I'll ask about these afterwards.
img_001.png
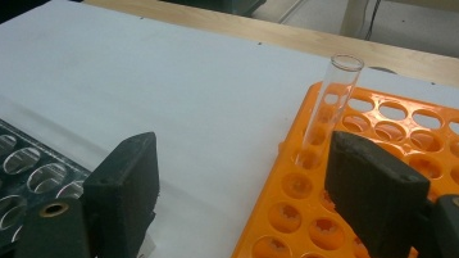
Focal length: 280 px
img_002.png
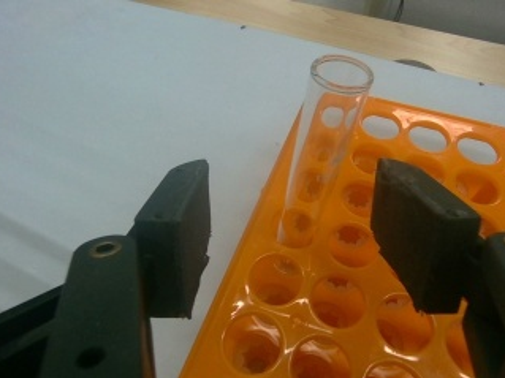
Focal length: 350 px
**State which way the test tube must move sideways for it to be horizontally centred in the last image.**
Left

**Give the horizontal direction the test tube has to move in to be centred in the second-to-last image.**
Left

